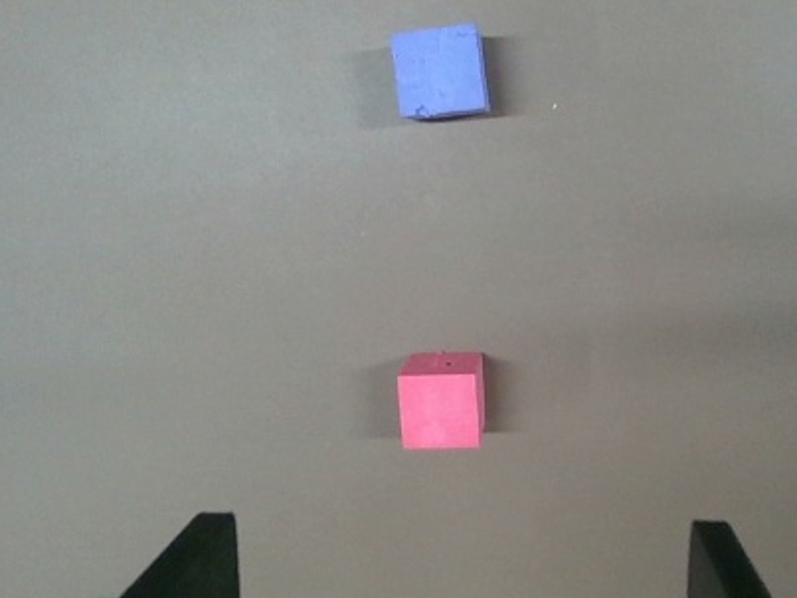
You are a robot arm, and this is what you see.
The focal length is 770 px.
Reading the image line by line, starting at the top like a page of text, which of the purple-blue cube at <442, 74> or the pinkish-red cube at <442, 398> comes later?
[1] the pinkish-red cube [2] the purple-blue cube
1
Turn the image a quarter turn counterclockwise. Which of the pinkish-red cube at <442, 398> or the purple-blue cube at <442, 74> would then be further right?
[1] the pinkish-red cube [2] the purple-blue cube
1
